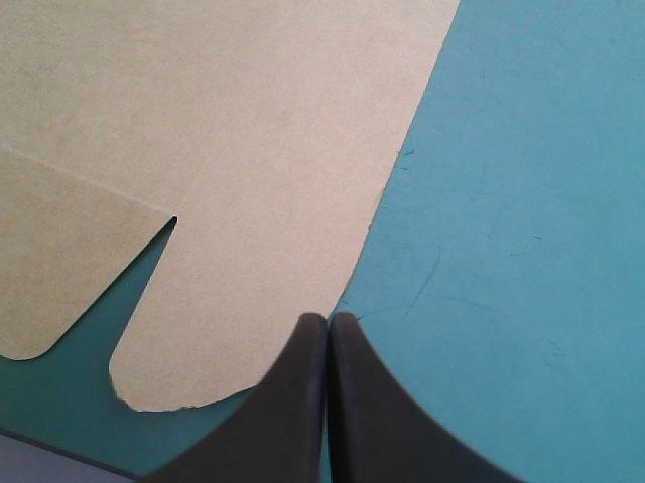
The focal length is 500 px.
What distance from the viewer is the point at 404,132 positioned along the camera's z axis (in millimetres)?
297

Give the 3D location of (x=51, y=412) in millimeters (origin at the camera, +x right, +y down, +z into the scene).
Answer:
(-131, 95, 245)

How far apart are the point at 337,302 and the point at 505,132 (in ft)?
0.478

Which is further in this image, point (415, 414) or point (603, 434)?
point (603, 434)

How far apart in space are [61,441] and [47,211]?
0.116 meters

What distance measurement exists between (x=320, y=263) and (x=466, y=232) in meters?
0.085

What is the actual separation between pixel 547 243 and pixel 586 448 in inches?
4.26

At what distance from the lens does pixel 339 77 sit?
0.994 feet

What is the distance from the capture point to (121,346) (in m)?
0.254

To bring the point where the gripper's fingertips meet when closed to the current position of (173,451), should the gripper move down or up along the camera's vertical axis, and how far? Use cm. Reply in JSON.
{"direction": "down", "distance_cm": 8.1}

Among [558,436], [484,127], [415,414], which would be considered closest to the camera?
[415,414]

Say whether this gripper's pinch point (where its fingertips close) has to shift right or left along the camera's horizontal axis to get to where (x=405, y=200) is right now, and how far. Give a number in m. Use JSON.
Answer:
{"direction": "right", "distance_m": 0.047}

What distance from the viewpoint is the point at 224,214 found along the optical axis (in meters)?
0.276

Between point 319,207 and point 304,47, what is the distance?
0.337 feet

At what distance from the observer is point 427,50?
31.3 cm

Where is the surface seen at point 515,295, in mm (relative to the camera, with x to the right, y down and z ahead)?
(107, 43, 276)

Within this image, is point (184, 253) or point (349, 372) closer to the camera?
point (349, 372)

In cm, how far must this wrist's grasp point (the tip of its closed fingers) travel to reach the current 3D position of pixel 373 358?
2.8

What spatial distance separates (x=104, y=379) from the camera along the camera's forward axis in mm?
251

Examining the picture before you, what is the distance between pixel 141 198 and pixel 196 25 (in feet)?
0.371

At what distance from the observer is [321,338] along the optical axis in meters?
0.103

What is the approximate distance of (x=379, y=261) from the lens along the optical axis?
0.906ft

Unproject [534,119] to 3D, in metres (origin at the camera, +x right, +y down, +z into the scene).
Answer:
(0.130, -0.061, 0.306)

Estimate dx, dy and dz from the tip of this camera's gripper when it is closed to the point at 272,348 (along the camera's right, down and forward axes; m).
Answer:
(-0.027, 0.036, 0.137)

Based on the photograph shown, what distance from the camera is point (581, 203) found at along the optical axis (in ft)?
0.962

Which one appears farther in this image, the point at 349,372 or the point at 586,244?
the point at 586,244

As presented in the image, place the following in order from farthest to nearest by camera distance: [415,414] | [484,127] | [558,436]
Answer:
[484,127] → [558,436] → [415,414]
